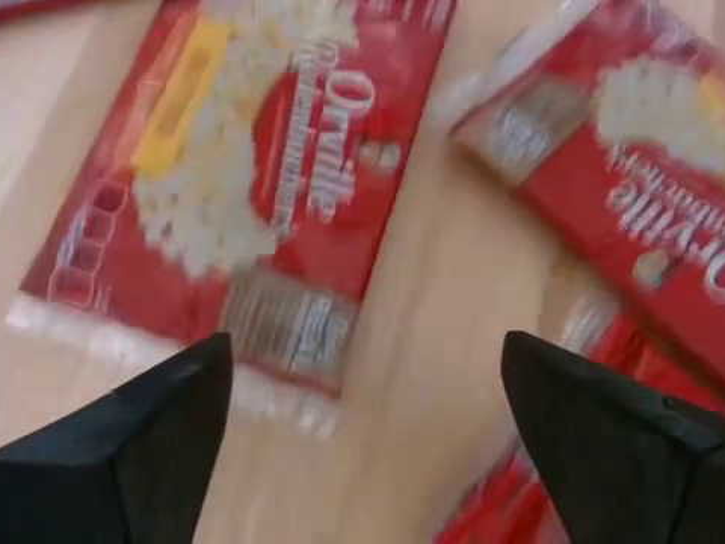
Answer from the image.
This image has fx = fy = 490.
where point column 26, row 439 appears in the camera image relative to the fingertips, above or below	below
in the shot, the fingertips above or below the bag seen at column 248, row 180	below
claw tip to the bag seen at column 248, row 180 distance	78 millimeters
